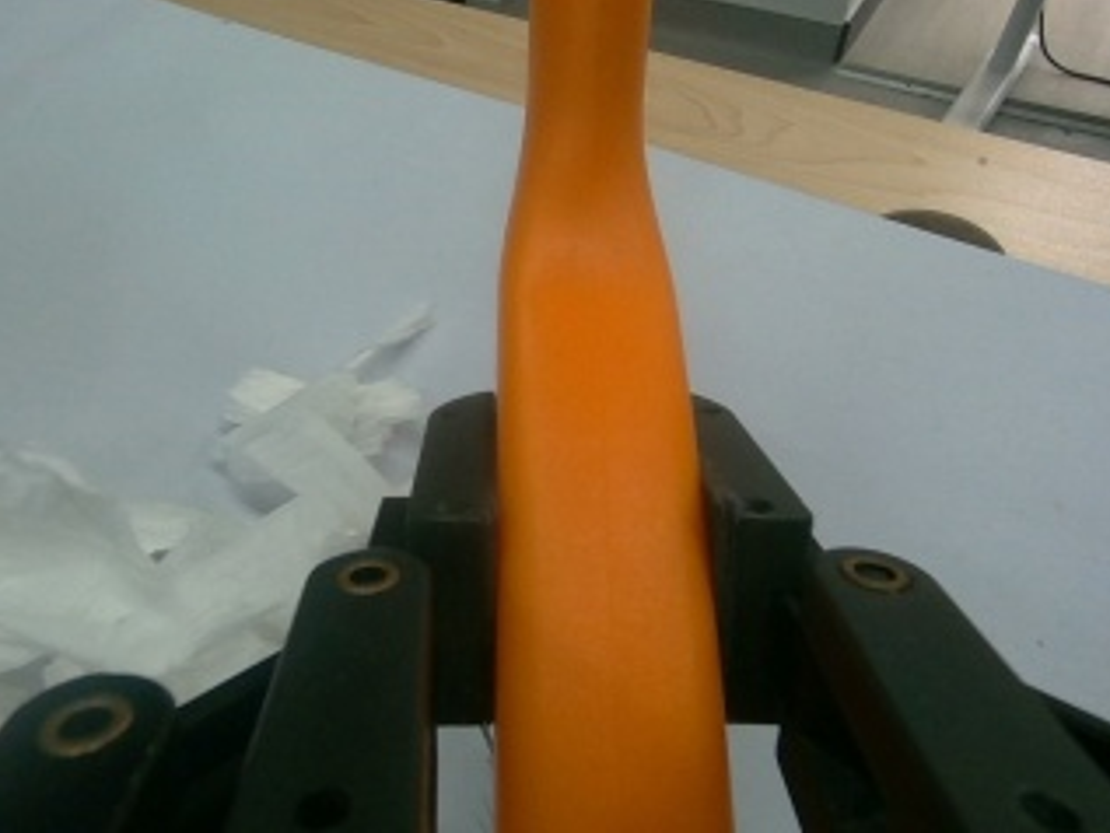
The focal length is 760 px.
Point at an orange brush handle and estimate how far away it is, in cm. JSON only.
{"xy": [614, 754], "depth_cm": 6.9}
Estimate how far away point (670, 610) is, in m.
0.076
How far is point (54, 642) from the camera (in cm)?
15.6
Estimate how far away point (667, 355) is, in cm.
9.5
